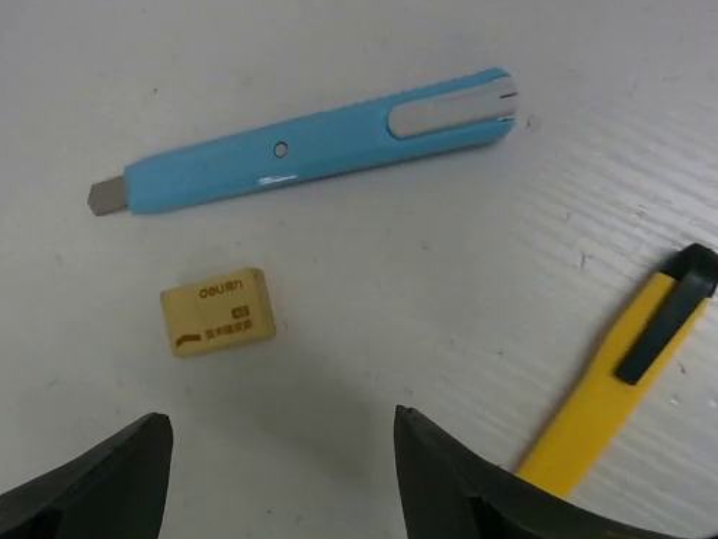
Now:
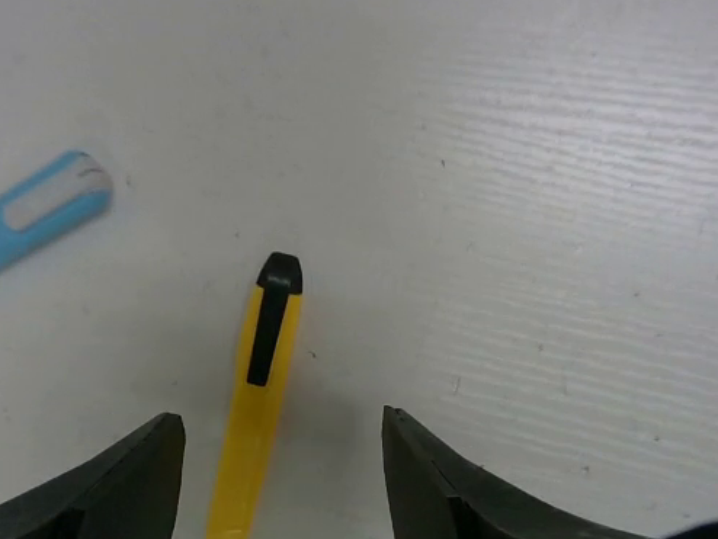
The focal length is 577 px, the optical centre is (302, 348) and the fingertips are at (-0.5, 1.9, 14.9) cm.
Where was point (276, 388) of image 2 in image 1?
[640, 391]
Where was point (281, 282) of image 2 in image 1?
[697, 279]
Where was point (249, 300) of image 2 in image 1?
[643, 288]
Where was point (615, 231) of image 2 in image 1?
out of view
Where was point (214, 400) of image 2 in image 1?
[544, 385]
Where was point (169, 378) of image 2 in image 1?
[497, 346]
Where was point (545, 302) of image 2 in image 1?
out of view
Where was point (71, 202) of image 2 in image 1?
[474, 123]
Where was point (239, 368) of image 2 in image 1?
[602, 358]
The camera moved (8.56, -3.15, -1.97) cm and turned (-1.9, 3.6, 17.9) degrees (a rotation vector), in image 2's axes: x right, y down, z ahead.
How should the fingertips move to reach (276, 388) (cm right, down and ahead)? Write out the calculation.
In image 1: (640, 391)
Lens distortion: small
With the camera's turn undone = (640, 391) rotated by (1.9, -3.6, -17.9) degrees = (588, 274)
Disparity in x = 588 - 276 = 312 px
Pixels from centre = 588 - 302 = 286 px
Depth = (focal length * move right - pixels from centre * move ahead) / disparity = (577 * 8.56 - 286 * (-1.97)) / 312 = (4939.12 - (-563.42)) / 312 = 5502.54 / 312 = 17.6 cm
Right of the camera = (x - centre x) * depth / focal length = (276 - 302) * 17.6 / 577 = -0.8 cm
Down from the camera = (y - centre y) * depth / focal length = (388 - 348) * 17.6 / 577 = 1.2 cm
From the fingertips = (right, down, depth) - fingertips = (-0.8, 1.2, 17.6) - (-0.5, 1.9, 14.9) = (-0.3, -0.7, 2.7) cm
Between the fingers? no
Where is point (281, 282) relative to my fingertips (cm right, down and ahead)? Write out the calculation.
In image 1: (697, 279)
Lens distortion: small
With the camera's turn undone = (697, 279) rotated by (1.9, -3.6, -17.9) degrees = (608, 154)
Disparity in x = 608 - 281 = 327 px
Pixels from centre = 608 - 302 = 306 px
Depth = (focal length * move right - pixels from centre * move ahead) / disparity = (577 * 8.56 - 306 * (-1.97)) / 327 = (4939.12 - (-602.82)) / 327 = 5541.94 / 327 = 16.9 cm
Right of the camera = (x - centre x) * depth / focal length = (281 - 302) * 16.9 / 577 = -0.6 cm
Down from the camera = (y - centre y) * depth / focal length = (282 - 348) * 16.9 / 577 = -1.9 cm
From the fingertips = (right, down, depth) - fingertips = (-0.6, -1.9, 16.9) - (-0.5, 1.9, 14.9) = (-0.1, -3.8, 2.0) cm
Between the fingers? no
